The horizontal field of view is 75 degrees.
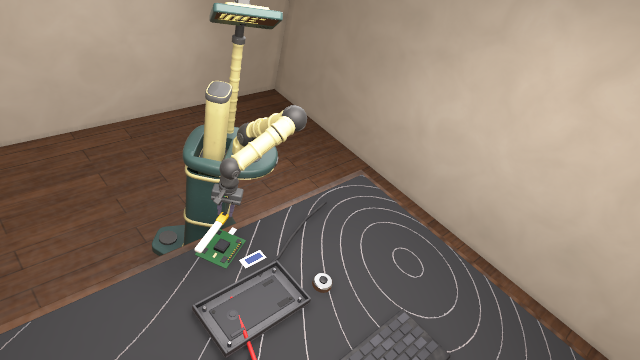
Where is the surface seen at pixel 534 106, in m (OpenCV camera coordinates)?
(1.337, -0.458, 2.625)

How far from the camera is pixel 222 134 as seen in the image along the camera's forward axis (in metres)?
1.877

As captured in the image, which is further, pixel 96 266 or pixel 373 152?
pixel 373 152

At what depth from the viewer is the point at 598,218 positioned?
8.371ft

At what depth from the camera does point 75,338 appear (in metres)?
1.418

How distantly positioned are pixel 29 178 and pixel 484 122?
310.9 cm

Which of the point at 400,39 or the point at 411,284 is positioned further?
the point at 400,39

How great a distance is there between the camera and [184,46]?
348.6cm

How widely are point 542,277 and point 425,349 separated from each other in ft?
5.601

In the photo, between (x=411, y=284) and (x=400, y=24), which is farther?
(x=400, y=24)

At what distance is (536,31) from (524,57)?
0.521 ft

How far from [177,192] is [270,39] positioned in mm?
1852

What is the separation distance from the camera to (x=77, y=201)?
2776 mm

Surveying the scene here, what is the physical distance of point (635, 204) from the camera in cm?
238.7

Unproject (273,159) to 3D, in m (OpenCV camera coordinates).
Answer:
(-0.223, -0.098, 2.019)

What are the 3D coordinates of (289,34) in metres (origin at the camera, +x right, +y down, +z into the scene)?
(-0.295, -1.407, 4.074)

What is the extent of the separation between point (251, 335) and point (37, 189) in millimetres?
2106

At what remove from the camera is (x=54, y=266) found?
238.9 centimetres

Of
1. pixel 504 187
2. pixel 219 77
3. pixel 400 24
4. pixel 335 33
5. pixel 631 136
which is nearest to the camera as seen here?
pixel 631 136

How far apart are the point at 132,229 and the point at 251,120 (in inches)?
64.06

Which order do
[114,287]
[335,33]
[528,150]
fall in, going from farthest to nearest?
[335,33] > [528,150] > [114,287]

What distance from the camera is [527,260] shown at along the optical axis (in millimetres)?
2975

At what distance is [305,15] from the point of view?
12.593 feet
